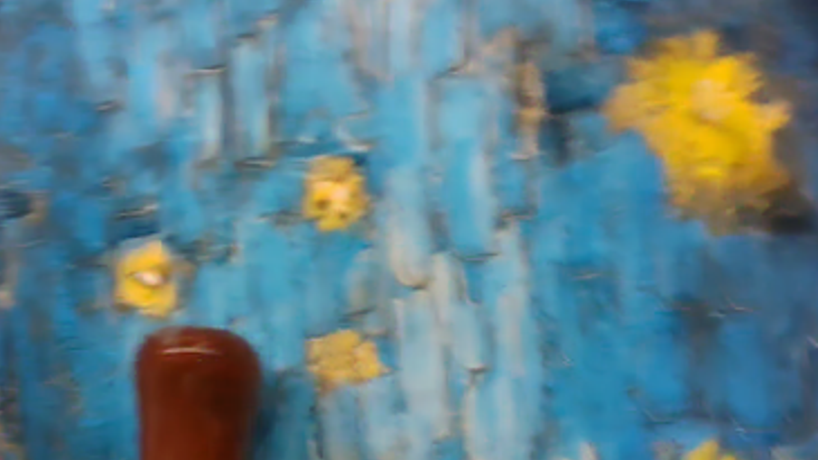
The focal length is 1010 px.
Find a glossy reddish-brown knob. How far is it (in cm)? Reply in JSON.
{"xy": [198, 366], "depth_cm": 30.0}
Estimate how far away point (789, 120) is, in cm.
29.7
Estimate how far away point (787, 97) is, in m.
0.297
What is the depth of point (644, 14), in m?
0.306
